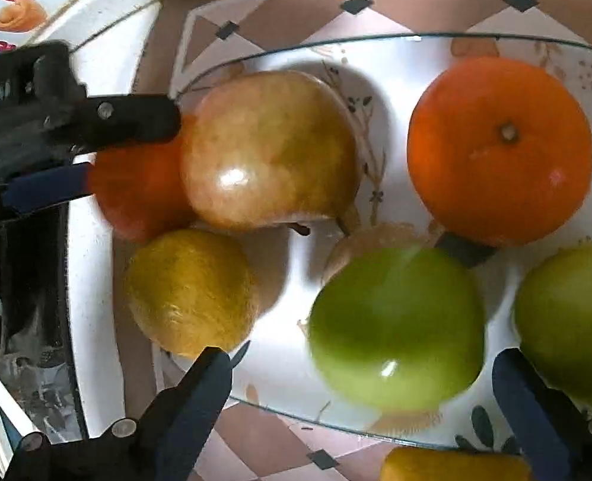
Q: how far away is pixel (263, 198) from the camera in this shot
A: 112 mm
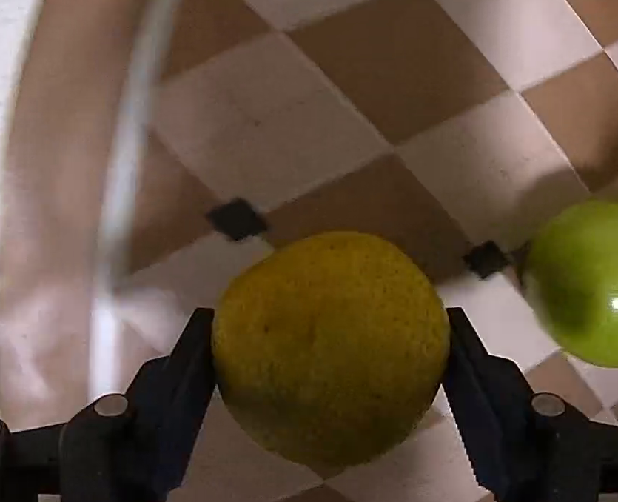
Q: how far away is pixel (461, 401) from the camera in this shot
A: 93 mm
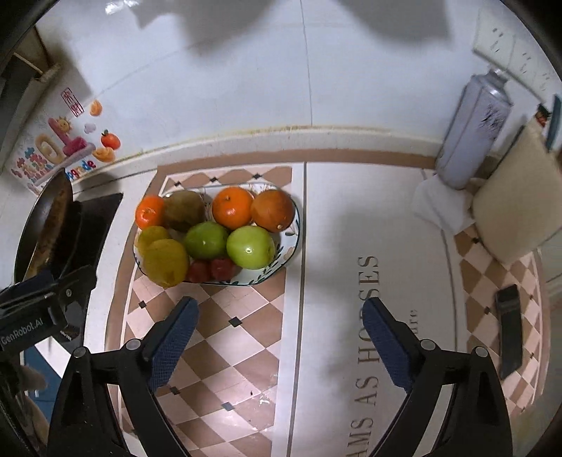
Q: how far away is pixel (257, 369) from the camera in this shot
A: 235 mm
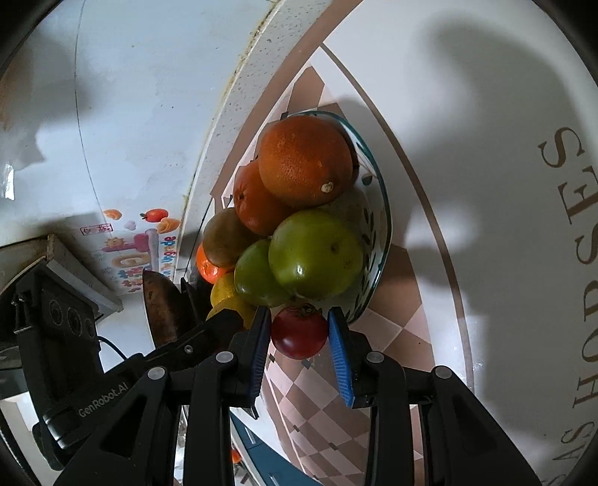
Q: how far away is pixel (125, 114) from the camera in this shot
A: 180 mm
